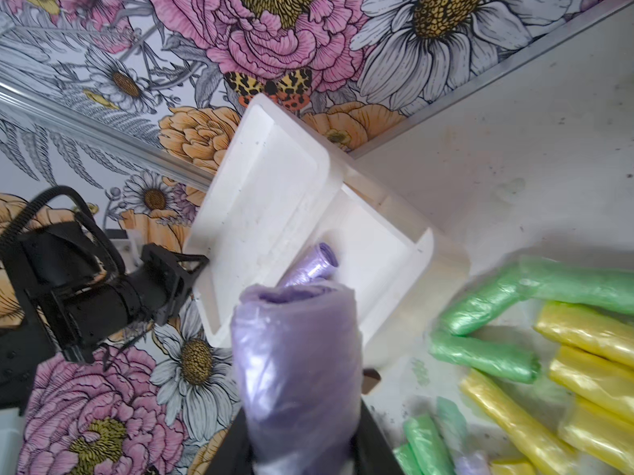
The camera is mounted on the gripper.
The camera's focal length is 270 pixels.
Question: What's the distance from my viewpoint to point (545, 97)?
A) 5 centimetres
B) 38 centimetres
C) 9 centimetres
D) 19 centimetres
Answer: B

Question: How far does point (201, 120) sit from point (545, 97)?
A) 58 centimetres
B) 18 centimetres
C) 32 centimetres
Answer: A

Question: Depth-wise, how much farther is point (524, 455) than point (232, 452)?
A) 12 centimetres
B) 23 centimetres
Answer: B

